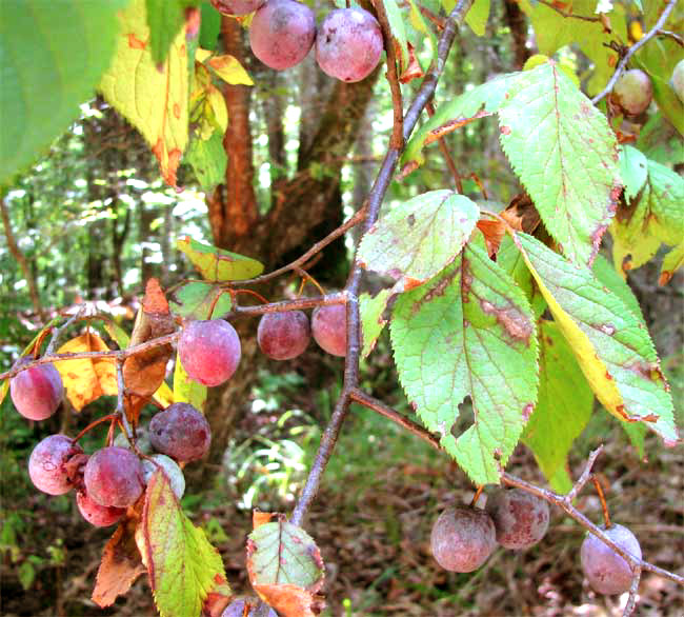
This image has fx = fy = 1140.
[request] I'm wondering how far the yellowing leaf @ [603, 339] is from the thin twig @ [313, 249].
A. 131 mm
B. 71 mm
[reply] A
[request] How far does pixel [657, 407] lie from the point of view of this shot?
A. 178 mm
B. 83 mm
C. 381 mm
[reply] C
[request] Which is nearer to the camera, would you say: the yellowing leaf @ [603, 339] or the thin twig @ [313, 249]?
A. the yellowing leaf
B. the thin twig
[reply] A
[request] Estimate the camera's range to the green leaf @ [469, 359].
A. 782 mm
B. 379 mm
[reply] B
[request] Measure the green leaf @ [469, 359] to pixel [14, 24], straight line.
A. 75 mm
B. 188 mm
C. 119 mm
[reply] B
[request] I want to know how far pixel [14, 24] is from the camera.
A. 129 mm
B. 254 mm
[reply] B
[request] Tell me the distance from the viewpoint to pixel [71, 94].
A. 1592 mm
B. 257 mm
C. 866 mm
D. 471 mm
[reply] B
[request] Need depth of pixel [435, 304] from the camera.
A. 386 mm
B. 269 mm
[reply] A
